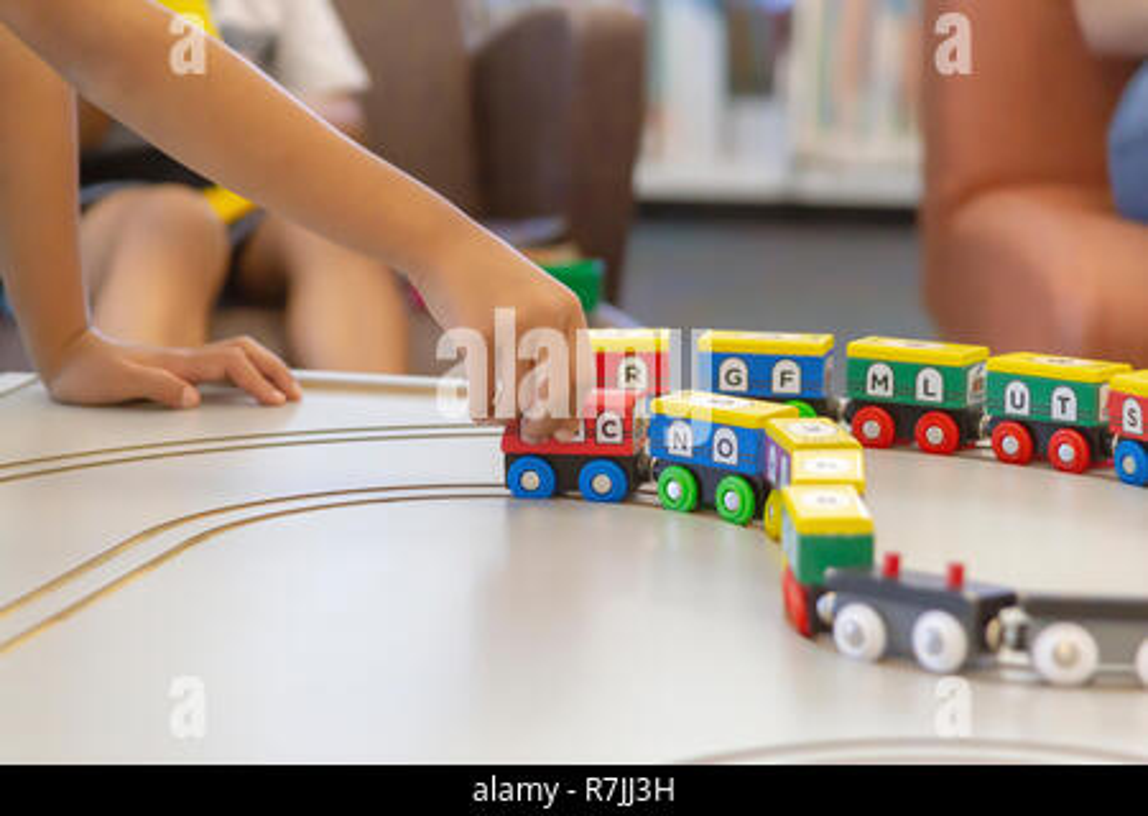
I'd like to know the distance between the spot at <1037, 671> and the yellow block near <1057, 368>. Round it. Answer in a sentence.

Taking depth into account, the spot at <1037, 671> and the yellow block near <1057, 368> are 11 inches apart.

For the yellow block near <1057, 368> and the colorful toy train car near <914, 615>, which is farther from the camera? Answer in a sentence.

Between the colorful toy train car near <914, 615> and the yellow block near <1057, 368>, the one that lies farther from the camera is the yellow block.

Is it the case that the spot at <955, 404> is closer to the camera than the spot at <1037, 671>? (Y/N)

N

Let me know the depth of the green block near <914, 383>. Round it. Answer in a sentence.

Looking through the camera, the green block near <914, 383> is about 44 inches away.

